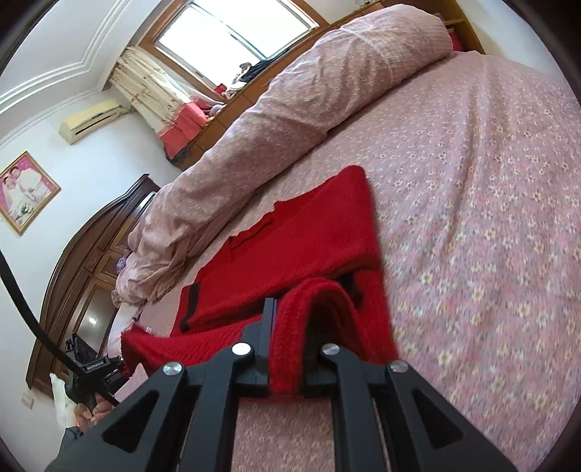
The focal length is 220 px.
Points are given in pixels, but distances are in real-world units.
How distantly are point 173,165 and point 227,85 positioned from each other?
115.3 cm

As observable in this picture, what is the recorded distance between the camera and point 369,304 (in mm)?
167

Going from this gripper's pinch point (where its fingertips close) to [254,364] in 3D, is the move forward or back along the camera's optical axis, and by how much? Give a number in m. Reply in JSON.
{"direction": "back", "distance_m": 0.055}

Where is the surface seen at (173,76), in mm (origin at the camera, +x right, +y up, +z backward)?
(-1251, 1990, -1779)

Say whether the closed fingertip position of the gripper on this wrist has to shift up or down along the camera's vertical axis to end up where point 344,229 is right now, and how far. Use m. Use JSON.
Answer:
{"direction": "up", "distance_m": 0.055}

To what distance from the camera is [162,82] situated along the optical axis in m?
1.682

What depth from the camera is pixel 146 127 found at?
83.48 inches

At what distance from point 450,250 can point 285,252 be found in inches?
7.32

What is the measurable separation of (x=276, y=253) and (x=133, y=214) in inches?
73.96

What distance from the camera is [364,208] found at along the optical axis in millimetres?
222

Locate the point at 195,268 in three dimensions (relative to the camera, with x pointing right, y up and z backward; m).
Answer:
(-0.237, -0.056, -0.587)

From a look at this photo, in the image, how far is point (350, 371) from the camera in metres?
0.064

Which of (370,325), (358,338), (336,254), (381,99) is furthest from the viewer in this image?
(381,99)

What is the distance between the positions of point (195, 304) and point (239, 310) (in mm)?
155

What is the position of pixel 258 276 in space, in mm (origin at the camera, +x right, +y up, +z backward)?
(-30, -37, -289)

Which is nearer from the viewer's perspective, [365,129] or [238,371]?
[238,371]

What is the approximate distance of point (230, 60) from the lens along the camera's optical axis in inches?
71.73

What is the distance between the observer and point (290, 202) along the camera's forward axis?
377mm

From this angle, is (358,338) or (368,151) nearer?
(358,338)

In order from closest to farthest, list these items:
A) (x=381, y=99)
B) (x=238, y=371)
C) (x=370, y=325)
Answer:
(x=238, y=371) < (x=370, y=325) < (x=381, y=99)

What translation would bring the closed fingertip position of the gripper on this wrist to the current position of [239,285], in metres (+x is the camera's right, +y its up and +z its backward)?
(-0.060, -0.016, -0.181)

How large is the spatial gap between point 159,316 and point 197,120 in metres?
2.140

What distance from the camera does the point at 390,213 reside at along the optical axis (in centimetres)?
21.9

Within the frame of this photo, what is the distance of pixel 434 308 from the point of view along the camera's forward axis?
0.134 metres

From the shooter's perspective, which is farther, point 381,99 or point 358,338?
point 381,99

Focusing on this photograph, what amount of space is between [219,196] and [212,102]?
2.223 metres

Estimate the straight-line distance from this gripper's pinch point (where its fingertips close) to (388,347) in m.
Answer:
0.084
